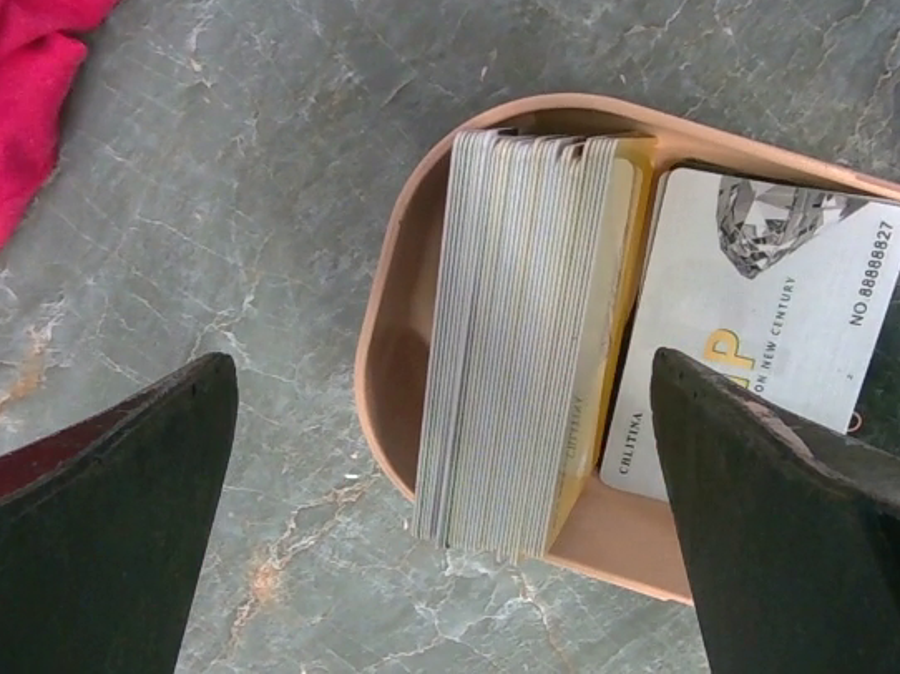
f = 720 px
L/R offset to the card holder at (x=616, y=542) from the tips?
4.1 centimetres to the right

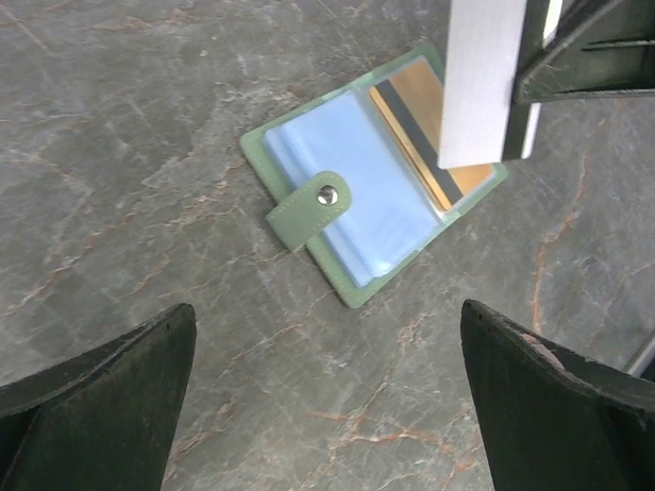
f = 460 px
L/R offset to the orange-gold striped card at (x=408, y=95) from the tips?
5.1 centimetres to the right

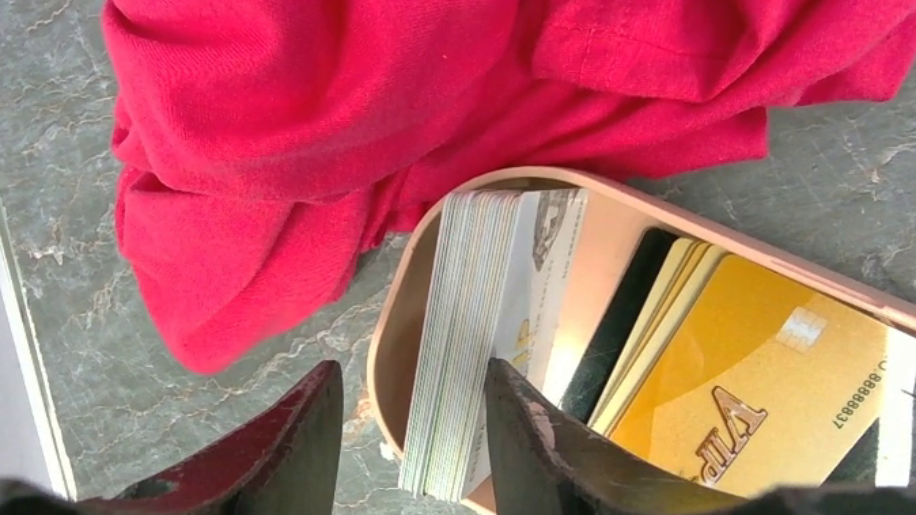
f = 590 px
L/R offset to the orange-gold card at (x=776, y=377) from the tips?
10.0 centimetres to the right

